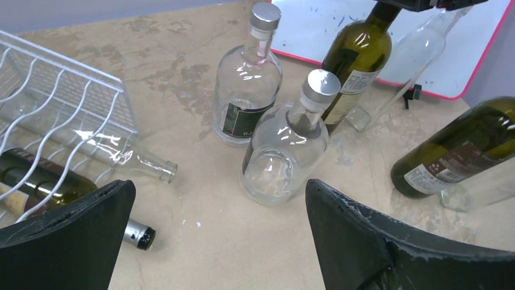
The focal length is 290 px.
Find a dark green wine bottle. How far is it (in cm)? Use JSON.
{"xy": [359, 52], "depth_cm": 35.9}
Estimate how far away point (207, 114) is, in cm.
52.1
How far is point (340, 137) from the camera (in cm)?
53.3
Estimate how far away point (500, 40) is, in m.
0.58
